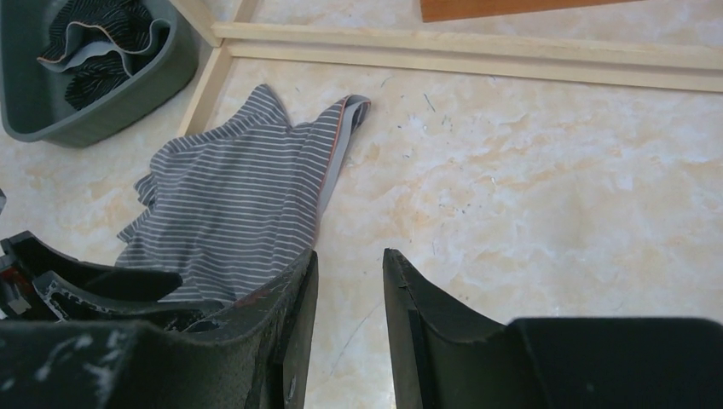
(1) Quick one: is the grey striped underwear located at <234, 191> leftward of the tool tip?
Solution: Yep
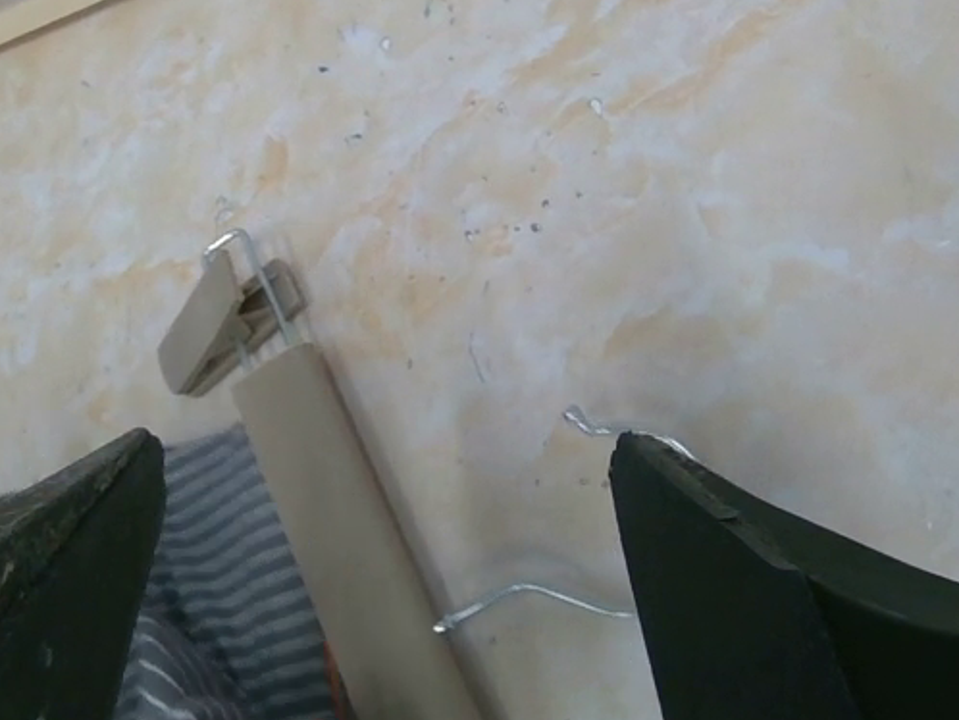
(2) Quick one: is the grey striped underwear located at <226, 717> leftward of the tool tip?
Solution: Yep
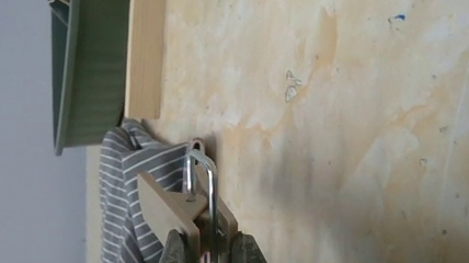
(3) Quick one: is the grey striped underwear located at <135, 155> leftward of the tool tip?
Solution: Yep
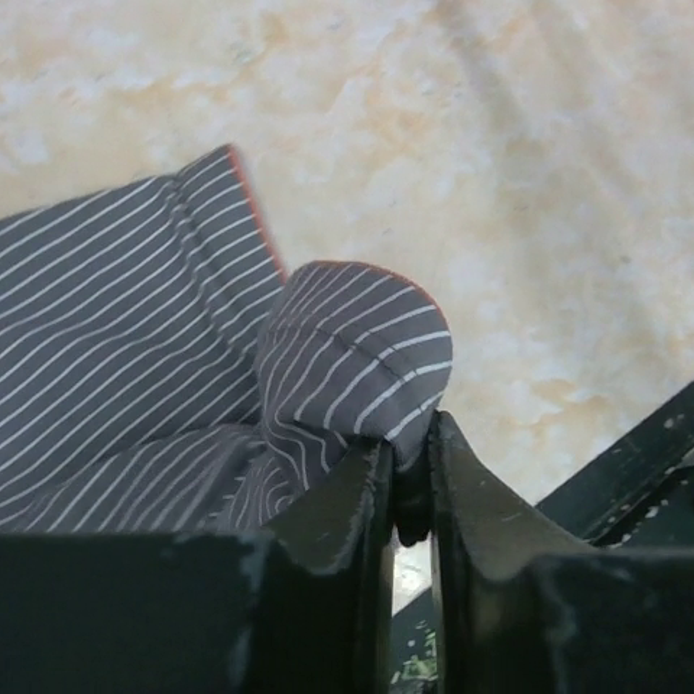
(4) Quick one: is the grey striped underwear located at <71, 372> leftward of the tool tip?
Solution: Yep
